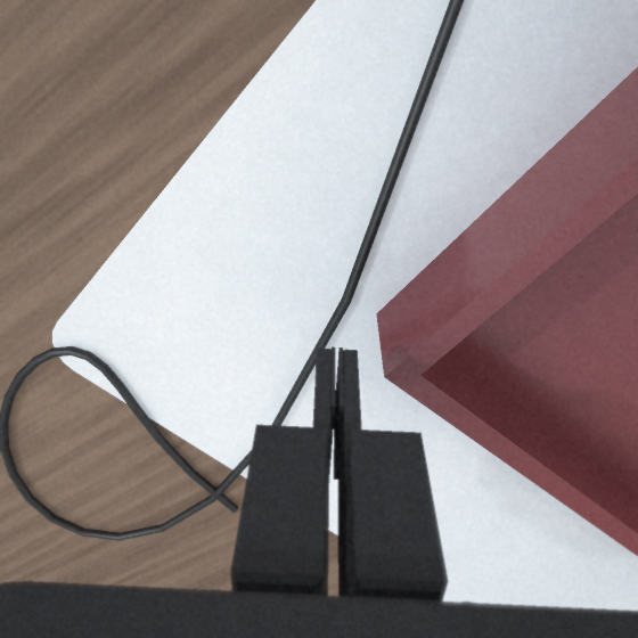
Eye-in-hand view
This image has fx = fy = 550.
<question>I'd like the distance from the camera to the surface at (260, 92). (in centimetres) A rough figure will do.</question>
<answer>15 cm or so.</answer>
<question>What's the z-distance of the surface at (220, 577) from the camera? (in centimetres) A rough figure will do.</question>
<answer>Depth: 26 cm.</answer>
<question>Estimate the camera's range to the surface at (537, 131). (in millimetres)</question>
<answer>The surface at (537, 131) sits about 151 mm away.</answer>
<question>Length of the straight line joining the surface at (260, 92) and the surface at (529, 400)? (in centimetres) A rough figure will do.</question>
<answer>Close to 14 cm.</answer>
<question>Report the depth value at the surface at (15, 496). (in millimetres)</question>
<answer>Maybe 236 mm.</answer>
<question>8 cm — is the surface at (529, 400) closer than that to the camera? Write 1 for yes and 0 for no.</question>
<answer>0</answer>
